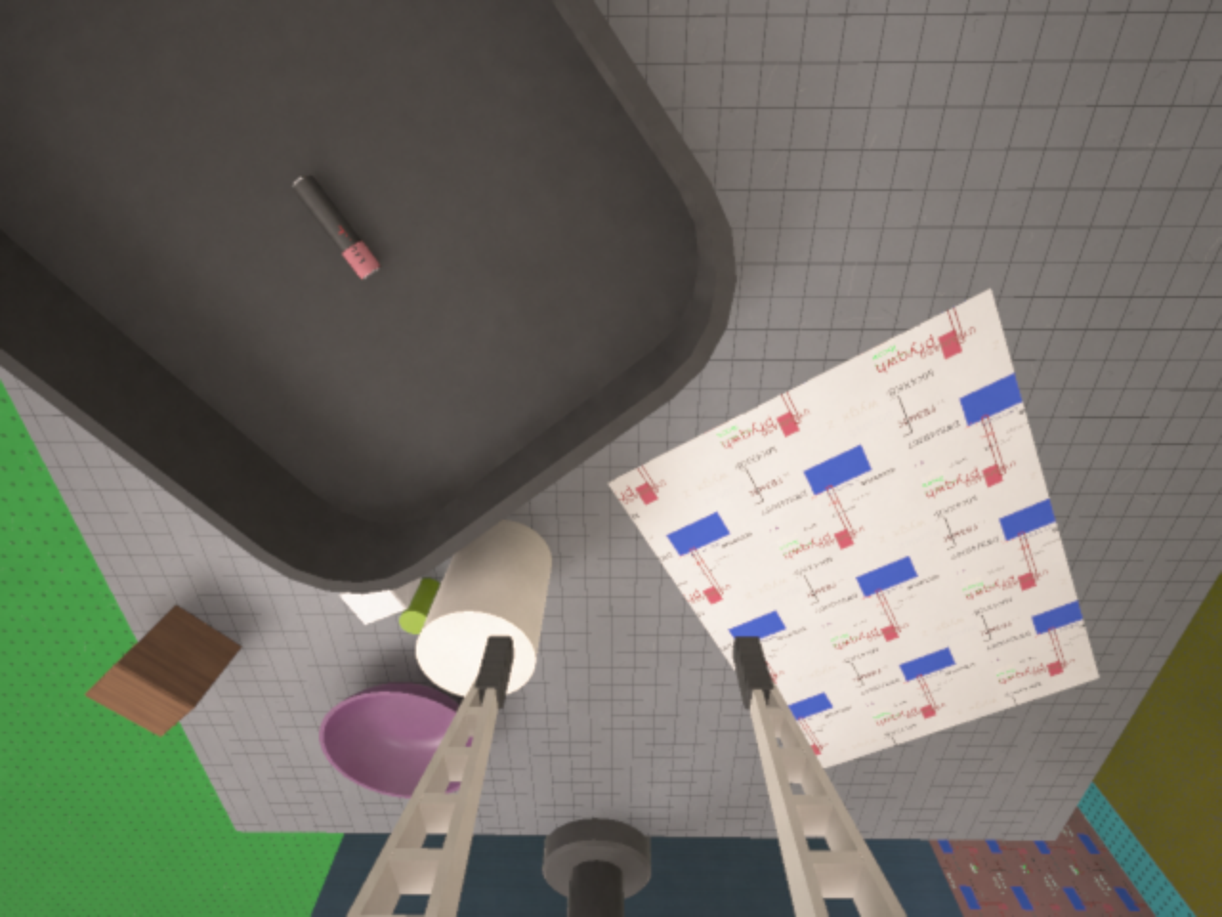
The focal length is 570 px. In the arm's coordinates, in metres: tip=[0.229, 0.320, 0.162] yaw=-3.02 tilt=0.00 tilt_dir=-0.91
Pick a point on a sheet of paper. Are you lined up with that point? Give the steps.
Sheet of paper: at (879, 539)
Spot straight below the gripper: (621, 421)
Gap right in the image: about 0.151 m
Gap up in the image: about -0.076 m
Image right, in the arm's axes = (cos(yaw), sin(yaw)) = (cos(-3.02), sin(-3.02)) = (-0.993, -0.121)
Image up, in the arm's axes = (-sin(yaw), cos(yaw)) = (0.121, -0.993)
Move = gap right * image right + gap up * image up = 0.151 * (-0.993, -0.121) + (-0.076) * (0.121, -0.993) = (-0.159, 0.057) m
New position = tip + move = (0.229, 0.320) + (-0.159, 0.057) = (0.070, 0.377) m
Distance to move = sqrt((-0.159)^2 + 0.057^2) = 0.169 m
Lined up (within 0.02 m)? 0.169 >= 0.02, so no
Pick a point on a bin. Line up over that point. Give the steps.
Bin: at (266, 318)
Spot straight below the gripper: (621, 421)
Gap right in the image: about -0.172 m
Gap up in the image: about 0.057 m
Image right, in the arm's axes = (cos(yaw), sin(yaw)) = (cos(-3.02), sin(-3.02)) = (-0.993, -0.121)
Image up, in the arm's axes = (-sin(yaw), cos(yaw)) = (0.121, -0.993)
Move = gap right * image right + gap up * image up = -0.172 * (-0.993, -0.121) + 0.057 * (0.121, -0.993) = (0.178, -0.036) m
New position = tip + move = (0.229, 0.320) + (0.178, -0.036) = (0.407, 0.284) m
Distance to move = sqrt(0.178^2 + (-0.036)^2) = 0.182 m
Already lined up (within 0.02 m)? 0.182 >= 0.02, so no
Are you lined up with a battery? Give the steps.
Battery: at (335, 226)
Spot straight below the gripper: (621, 421)
Gap right in the image: about -0.124 m
Gap up in the image: about 0.099 m
Image right, in the arm's axes = (cos(yaw), sin(yaw)) = (cos(-3.02), sin(-3.02)) = (-0.993, -0.121)
Image up, in the arm's axes = (-sin(yaw), cos(yaw)) = (0.121, -0.993)
Move = gap right * image right + gap up * image up = -0.124 * (-0.993, -0.121) + 0.099 * (0.121, -0.993) = (0.135, -0.083) m
New position = tip + move = (0.229, 0.320) + (0.135, -0.083) = (0.364, 0.237) m
Distance to move = sqrt(0.135^2 + (-0.083)^2) = 0.158 m
Lined up (within 0.02 m)? 0.158 >= 0.02, so no
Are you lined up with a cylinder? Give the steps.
Cylinder: at (487, 604)
Spot straight below the gripper: (621, 421)
Gap right in the image: about -0.064 m
Gap up in the image: about -0.063 m
Image right, in the arm's axes = (cos(yaw), sin(yaw)) = (cos(-3.02), sin(-3.02)) = (-0.993, -0.121)
Image up, in the arm's axes = (-sin(yaw), cos(yaw)) = (0.121, -0.993)
Move = gap right * image right + gap up * image up = -0.064 * (-0.993, -0.121) + (-0.063) * (0.121, -0.993) = (0.056, 0.070) m
New position = tip + move = (0.229, 0.320) + (0.056, 0.070) = (0.285, 0.390) m
Distance to move = sqrt(0.056^2 + 0.070^2) = 0.090 m
Lined up (within 0.02 m)? 0.090 >= 0.02, so no
